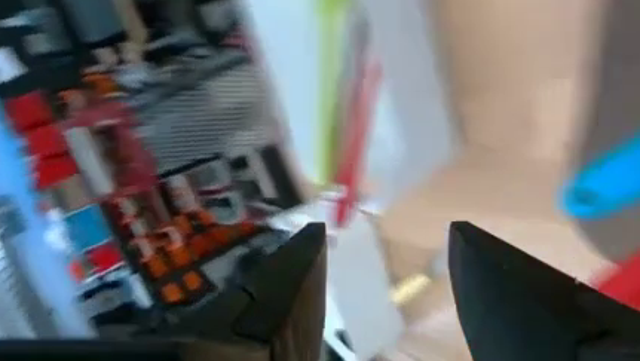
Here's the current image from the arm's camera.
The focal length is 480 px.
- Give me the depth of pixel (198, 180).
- approx. 2.42m
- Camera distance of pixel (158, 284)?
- approx. 2.57m
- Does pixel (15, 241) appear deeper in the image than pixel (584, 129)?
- yes
